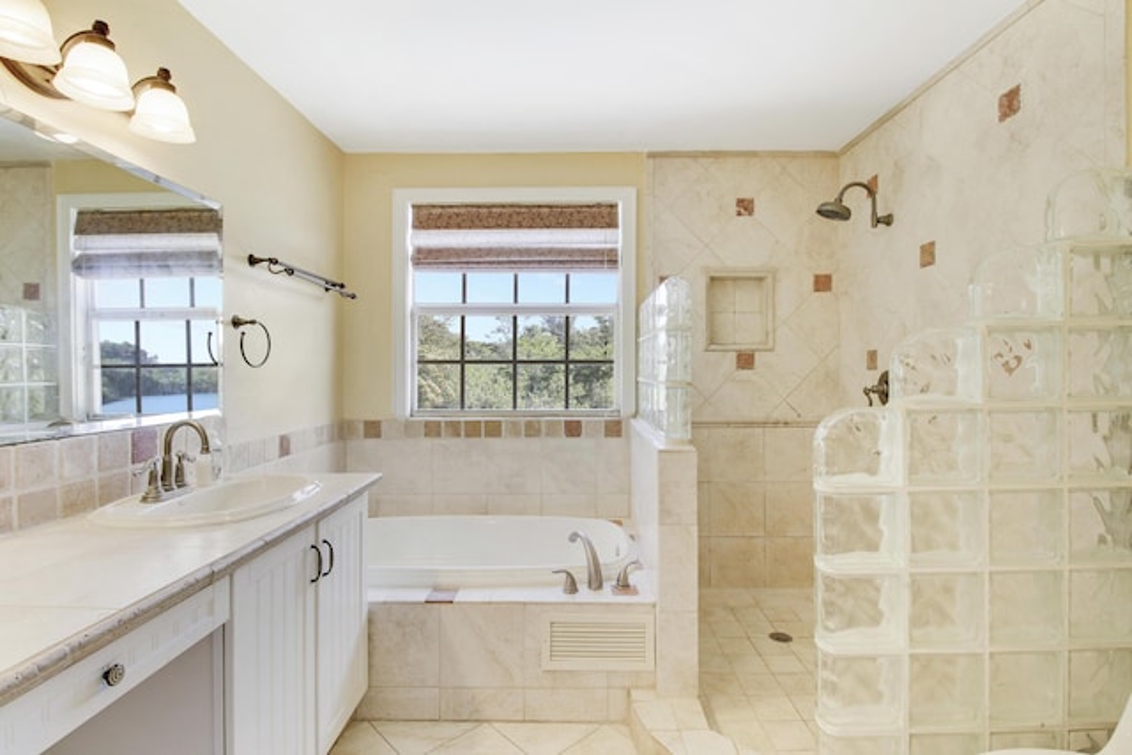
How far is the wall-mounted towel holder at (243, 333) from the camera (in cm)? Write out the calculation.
Edges: (237, 315), (253, 369)
True span ≈ 21.3 cm
Apparent span = sqrt((253 - 237)^2 + (369 - 315)^2) = 56 px
Focal length ≈ 540 px
Distance from the camera = focal length * true span / apparent span = 540 * 21.3 / 56 = 205.4 cm
